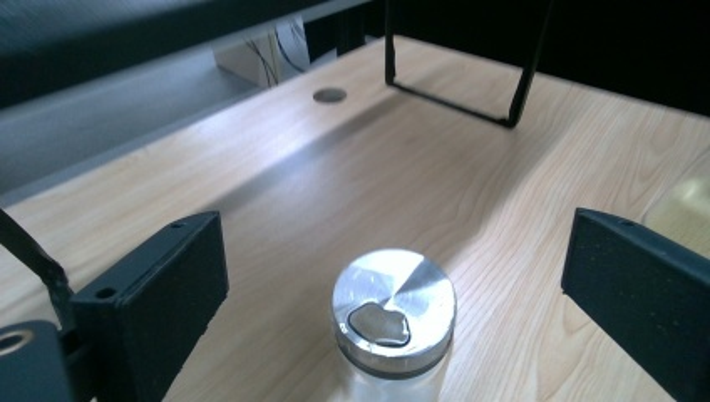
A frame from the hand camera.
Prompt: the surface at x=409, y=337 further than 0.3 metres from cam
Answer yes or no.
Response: No.

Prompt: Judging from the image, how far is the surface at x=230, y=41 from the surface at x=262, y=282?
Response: About 0.240 metres.

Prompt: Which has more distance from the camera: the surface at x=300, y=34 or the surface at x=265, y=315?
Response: The surface at x=300, y=34.

